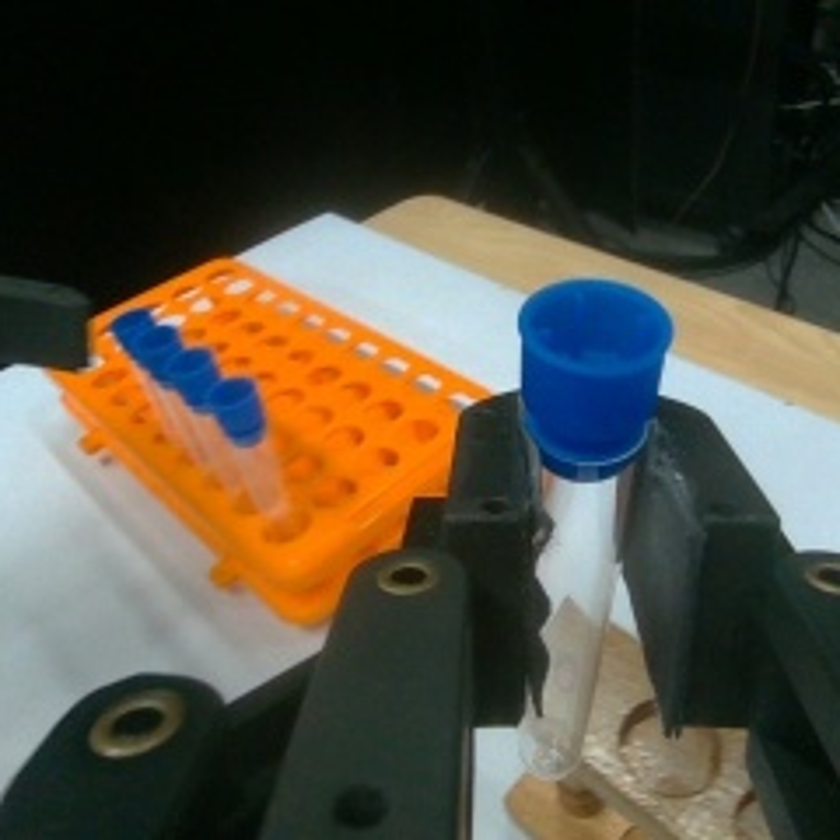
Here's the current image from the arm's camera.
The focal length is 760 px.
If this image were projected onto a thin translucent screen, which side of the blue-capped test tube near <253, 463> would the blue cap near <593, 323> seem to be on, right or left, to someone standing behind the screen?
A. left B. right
A
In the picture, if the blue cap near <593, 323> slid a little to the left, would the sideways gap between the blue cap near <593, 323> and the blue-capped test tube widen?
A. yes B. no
B
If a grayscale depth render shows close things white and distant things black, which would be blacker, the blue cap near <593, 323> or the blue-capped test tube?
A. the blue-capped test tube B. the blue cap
A
